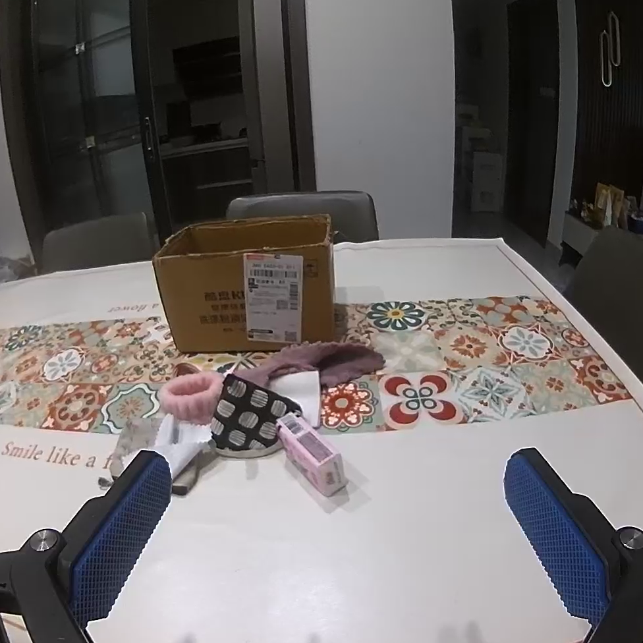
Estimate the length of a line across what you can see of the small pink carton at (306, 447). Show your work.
Physical span ≈ 8.5 cm
Edge pixels: (279, 418), (342, 487)
Span in the image = sqrt((342 - 279)^2 + (487 - 418)^2) = 93 px
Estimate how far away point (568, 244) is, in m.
2.37
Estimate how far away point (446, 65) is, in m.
1.33
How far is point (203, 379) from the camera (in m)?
0.43
